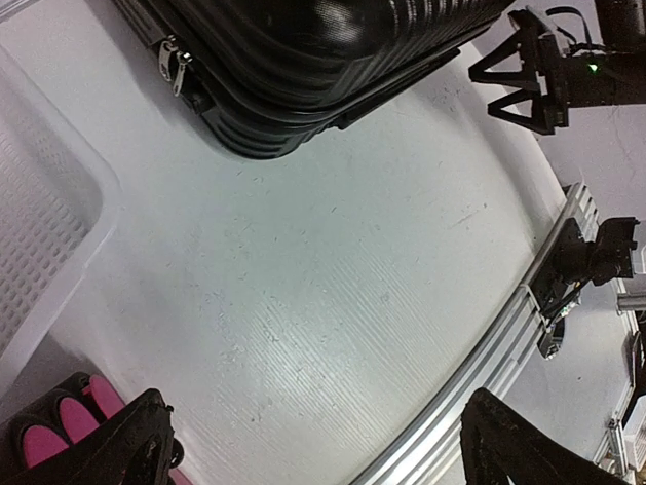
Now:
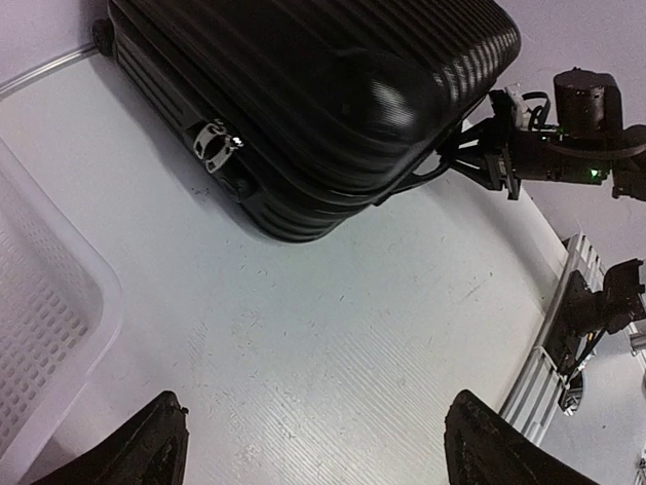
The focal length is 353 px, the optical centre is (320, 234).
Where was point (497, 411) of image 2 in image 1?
[476, 341]
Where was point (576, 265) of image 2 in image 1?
[573, 213]
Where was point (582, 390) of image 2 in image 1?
[563, 338]
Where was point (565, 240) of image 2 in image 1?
[565, 187]
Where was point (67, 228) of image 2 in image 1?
[71, 132]
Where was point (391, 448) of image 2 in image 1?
[369, 362]
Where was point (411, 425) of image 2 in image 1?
[390, 342]
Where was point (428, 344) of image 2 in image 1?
[415, 264]
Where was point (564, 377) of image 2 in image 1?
[546, 320]
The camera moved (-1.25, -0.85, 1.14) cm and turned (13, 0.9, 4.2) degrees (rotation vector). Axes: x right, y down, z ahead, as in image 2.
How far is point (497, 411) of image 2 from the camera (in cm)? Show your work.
In image 1: (476, 341)
Lens distortion: too large to triangulate
Depth by eye ≈ 37.0 cm
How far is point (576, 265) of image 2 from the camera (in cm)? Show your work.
In image 1: (573, 213)
Lens distortion: too large to triangulate
Depth by eye ≈ 52.8 cm
